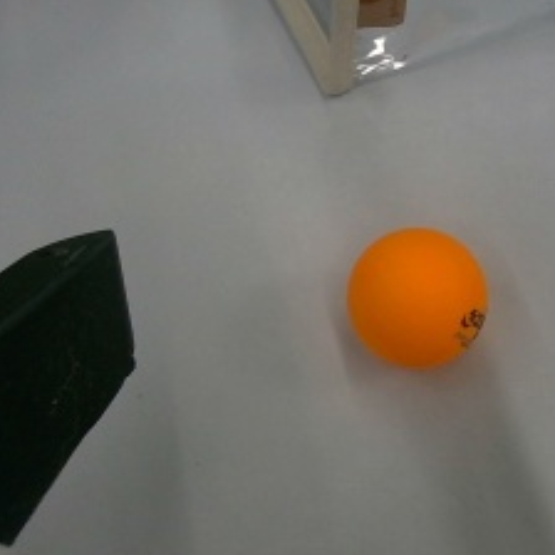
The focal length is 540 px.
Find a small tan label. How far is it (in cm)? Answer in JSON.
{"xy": [390, 3], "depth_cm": 18.1}
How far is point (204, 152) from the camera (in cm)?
20.4
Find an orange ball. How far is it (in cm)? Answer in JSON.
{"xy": [417, 301], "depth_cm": 14.0}
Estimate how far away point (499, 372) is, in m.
0.165
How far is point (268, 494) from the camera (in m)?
0.156
